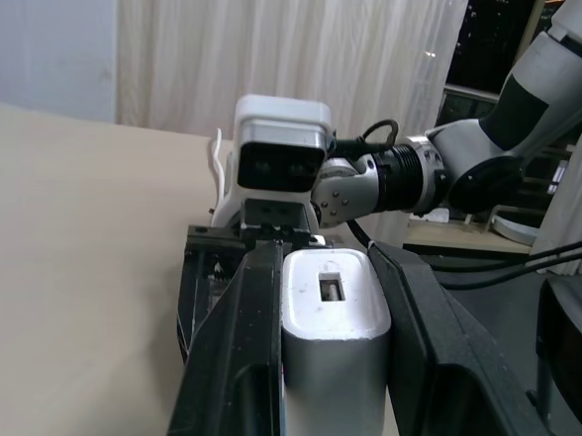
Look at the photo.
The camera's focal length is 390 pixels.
<question>Distance from camera to the surface at 224,72 minus distance to the surface at 288,271: what is it? (in metres) No need to be exact.</question>
<answer>1.29 m</answer>
<question>In this image, which is closer: the surface at 365,14 or the white charger at 332,332?</question>
<answer>the white charger at 332,332</answer>
<question>Who is nearer to the camera, the surface at 201,26 or the surface at 72,389?</question>
<answer>the surface at 72,389</answer>
<question>depth from camera for the surface at 320,377
(in metres) No need to be exact.</question>
<answer>0.07 m</answer>
<question>The white charger at 332,332 and the surface at 224,72: distance? (in metres) No need to be exact.</question>
<answer>1.43 m</answer>
<question>Judging from the image, how far is the surface at 288,271 from the surface at 72,389? (in metres) No need to be exact.</question>
<answer>0.13 m</answer>
<question>How far would I have to move to get from the surface at 201,26 to the surface at 320,377 in a straight line? (in metres) No need to be exact.</question>
<answer>1.44 m</answer>
